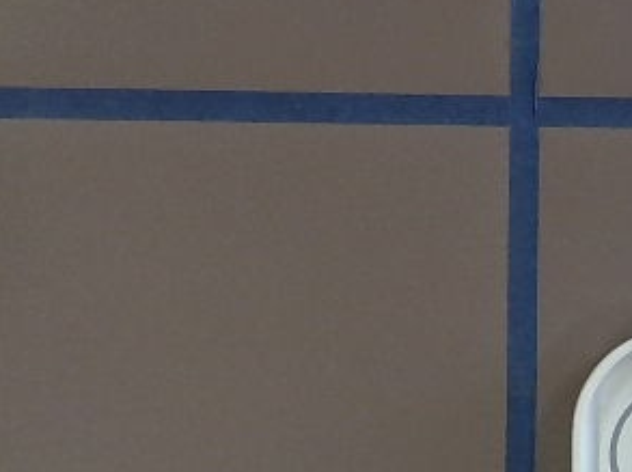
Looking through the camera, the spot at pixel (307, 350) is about 33 cm away.
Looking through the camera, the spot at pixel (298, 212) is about 33 cm away.
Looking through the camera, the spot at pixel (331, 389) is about 33 cm away.
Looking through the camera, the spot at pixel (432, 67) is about 33 cm away.
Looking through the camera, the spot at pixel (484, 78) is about 33 cm away.
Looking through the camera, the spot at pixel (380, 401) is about 33 cm away.
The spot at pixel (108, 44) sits 33 cm from the camera.
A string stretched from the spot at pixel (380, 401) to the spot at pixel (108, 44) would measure 14 cm.
